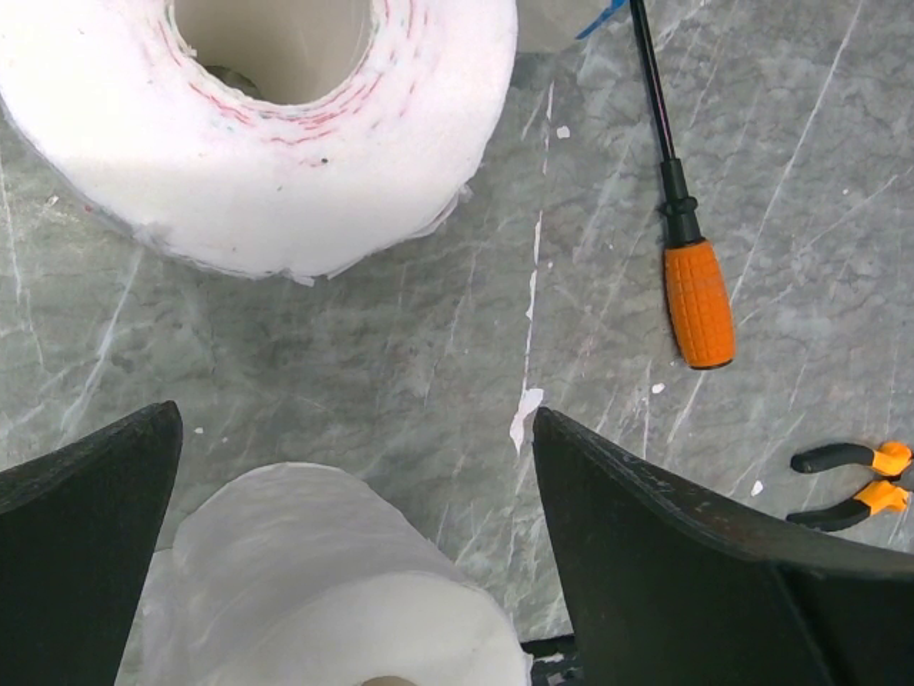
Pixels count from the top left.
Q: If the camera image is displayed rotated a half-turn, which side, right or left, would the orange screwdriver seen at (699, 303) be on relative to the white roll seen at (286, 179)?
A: left
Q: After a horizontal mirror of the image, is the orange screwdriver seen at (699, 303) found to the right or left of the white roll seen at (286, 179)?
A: left
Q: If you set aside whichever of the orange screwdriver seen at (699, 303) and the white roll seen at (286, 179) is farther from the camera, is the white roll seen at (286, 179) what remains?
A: yes
